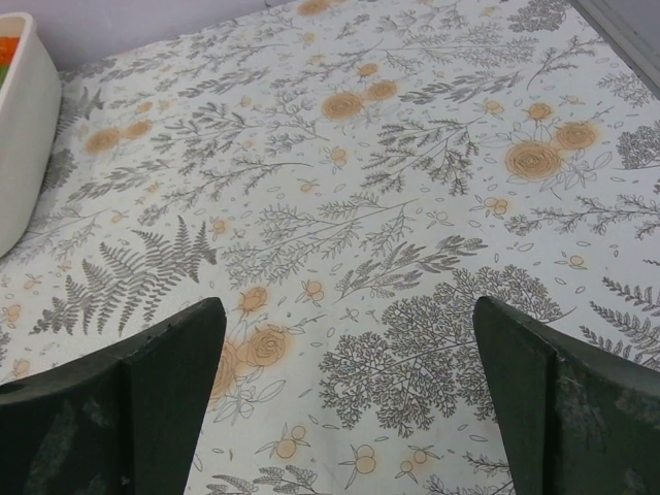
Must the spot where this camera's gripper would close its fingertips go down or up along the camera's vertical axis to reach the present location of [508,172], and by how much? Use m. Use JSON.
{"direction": "up", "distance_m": 0.077}

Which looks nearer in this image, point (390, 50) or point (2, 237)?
point (2, 237)

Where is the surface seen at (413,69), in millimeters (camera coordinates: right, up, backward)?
(81, 173, -431)

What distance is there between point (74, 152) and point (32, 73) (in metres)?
0.09

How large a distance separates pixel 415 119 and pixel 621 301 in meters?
0.22

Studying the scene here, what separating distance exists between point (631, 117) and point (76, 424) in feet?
1.31

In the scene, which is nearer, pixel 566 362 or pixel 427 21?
pixel 566 362

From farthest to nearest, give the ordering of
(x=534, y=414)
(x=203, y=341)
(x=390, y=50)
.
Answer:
(x=390, y=50), (x=203, y=341), (x=534, y=414)

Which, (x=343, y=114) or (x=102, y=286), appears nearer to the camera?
(x=102, y=286)

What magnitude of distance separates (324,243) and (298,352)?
0.09 metres

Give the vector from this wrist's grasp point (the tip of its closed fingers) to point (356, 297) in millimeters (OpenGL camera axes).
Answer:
(12, -14, -155)

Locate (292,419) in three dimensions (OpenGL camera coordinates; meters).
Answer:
(-0.022, -0.103, -0.268)

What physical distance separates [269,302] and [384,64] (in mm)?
274

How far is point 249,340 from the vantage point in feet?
1.00

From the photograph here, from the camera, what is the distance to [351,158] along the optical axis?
382mm

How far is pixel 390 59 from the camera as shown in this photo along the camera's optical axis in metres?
0.45

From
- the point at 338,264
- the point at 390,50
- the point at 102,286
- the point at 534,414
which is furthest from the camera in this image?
the point at 390,50

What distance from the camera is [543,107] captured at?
1.184 feet

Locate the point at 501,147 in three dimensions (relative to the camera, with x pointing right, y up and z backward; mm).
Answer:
(136, 79, -347)

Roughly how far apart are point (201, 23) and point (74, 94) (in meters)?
0.18

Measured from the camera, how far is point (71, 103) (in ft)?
1.80

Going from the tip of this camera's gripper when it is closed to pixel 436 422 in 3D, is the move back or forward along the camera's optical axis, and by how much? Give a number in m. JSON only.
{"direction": "forward", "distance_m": 0.097}

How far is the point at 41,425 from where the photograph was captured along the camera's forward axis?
65 millimetres

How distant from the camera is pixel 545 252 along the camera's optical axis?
28.8cm

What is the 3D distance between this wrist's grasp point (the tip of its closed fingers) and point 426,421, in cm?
13.5

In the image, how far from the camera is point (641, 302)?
254 millimetres

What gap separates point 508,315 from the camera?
11.9cm
